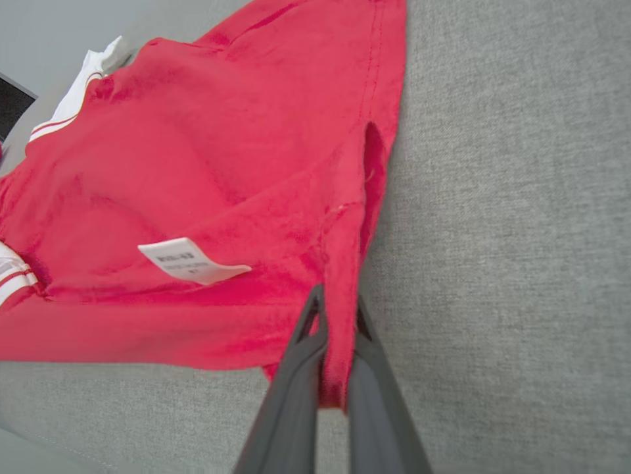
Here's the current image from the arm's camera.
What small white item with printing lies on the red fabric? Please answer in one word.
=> Label
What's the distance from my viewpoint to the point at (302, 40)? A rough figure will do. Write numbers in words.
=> One hundred eighty-six millimetres
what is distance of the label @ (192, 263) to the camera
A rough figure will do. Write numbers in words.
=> One hundred fifty millimetres
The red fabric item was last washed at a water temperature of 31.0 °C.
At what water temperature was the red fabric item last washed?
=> 31.0 °C
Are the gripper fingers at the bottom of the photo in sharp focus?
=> No, the gripper fingers appear blurred.
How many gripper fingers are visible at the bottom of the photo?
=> Two fingers
